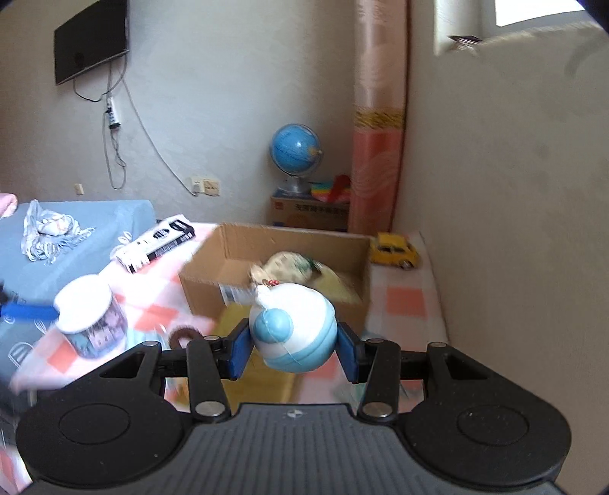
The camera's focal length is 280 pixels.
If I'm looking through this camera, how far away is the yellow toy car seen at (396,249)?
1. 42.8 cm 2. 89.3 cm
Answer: 1
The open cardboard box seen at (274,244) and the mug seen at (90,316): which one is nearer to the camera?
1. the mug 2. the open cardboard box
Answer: 1
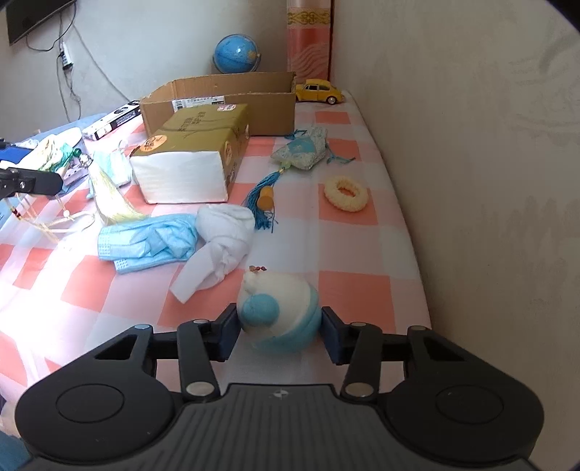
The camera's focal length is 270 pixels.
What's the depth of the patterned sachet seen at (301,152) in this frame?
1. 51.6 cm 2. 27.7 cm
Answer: 2
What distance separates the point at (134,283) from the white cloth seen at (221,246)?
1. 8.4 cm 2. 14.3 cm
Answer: 1
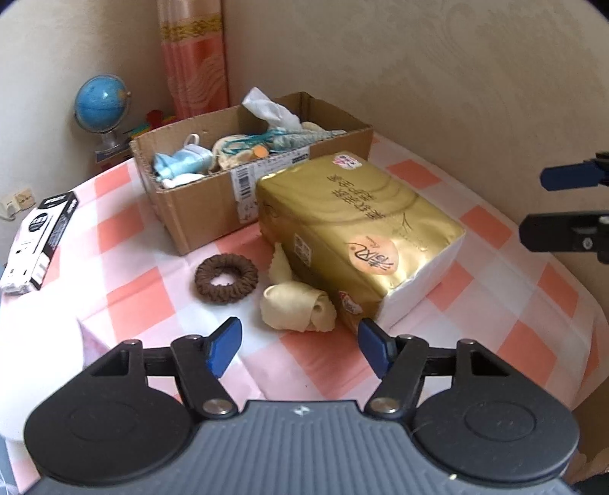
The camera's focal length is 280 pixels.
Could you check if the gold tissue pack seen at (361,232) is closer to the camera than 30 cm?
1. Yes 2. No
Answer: 1
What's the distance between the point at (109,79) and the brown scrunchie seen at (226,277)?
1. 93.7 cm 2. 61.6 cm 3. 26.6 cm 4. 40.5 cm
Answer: 1
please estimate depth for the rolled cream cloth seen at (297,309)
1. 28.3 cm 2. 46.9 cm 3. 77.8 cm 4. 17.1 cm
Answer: 4
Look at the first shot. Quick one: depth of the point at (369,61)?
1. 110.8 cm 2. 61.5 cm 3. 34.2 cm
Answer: 2
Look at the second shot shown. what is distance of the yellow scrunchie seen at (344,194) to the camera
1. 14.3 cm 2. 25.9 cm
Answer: 2
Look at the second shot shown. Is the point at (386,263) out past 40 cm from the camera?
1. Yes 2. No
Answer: 2
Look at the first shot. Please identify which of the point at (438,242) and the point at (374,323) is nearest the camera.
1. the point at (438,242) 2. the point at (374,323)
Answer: 2
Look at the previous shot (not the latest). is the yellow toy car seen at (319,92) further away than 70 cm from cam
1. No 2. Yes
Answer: 1
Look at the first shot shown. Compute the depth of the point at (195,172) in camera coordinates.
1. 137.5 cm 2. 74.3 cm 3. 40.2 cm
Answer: 1
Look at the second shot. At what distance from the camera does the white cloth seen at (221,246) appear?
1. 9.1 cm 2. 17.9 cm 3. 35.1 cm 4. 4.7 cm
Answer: 2
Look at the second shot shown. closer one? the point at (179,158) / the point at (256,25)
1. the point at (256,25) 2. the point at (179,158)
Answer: 2
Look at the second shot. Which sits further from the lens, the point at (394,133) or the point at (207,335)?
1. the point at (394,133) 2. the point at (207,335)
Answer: 1
